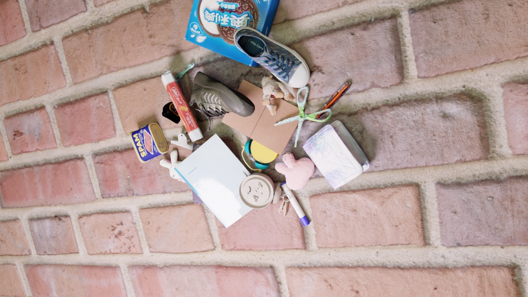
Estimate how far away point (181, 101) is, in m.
1.155
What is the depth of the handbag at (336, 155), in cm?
102.1
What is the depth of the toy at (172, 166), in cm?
126.4
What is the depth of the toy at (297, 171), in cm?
107.6
